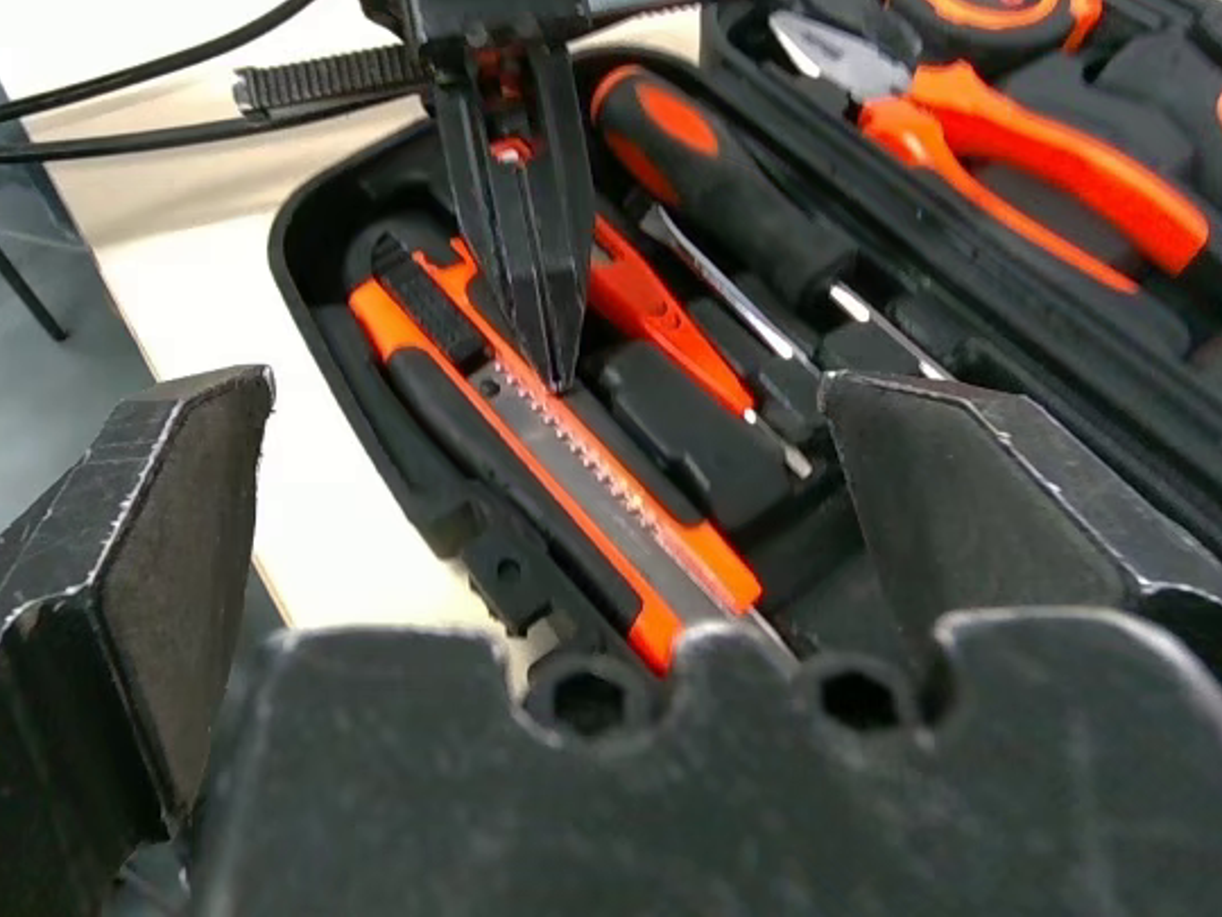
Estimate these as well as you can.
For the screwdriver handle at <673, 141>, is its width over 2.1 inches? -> no
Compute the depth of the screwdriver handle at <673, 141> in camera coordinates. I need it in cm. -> approximately 24.4 centimetres
